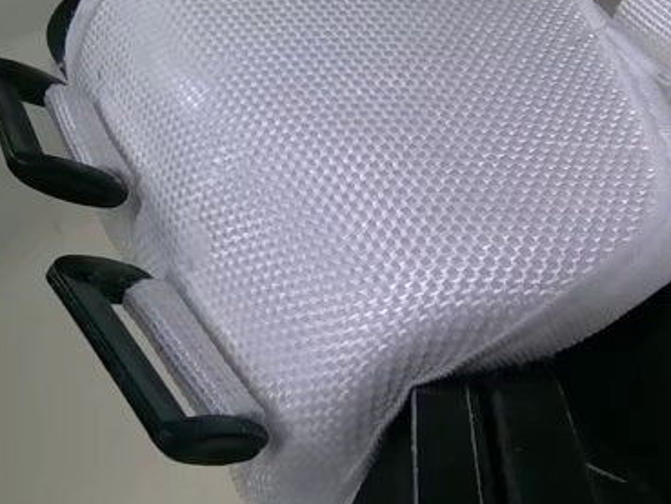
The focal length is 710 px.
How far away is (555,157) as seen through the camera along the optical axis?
3.70 inches

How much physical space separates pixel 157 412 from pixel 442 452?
0.035 meters

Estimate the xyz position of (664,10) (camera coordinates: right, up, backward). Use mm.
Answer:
(62, 45, -132)

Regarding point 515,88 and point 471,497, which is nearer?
point 471,497

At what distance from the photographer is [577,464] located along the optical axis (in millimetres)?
65

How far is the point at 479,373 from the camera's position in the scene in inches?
3.25

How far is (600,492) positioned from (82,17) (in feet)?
0.374

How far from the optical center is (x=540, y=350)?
8.6cm

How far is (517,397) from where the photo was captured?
0.247 ft

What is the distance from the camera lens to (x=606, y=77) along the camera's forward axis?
0.105 meters

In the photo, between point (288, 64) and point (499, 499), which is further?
point (288, 64)

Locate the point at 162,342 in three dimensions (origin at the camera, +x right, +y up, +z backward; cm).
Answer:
(-2.3, -1.2, -9.8)

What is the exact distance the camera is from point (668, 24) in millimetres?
130

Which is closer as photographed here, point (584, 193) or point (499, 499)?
point (499, 499)

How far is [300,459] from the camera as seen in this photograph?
0.087 m

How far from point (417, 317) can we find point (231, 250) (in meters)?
0.032

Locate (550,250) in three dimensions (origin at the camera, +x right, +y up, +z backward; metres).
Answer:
(0.026, 0.000, -0.084)

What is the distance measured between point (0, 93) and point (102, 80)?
0.055 ft

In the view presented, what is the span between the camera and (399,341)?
0.266 feet

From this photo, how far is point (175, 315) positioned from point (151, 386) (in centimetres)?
1.4

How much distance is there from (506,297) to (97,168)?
68 millimetres
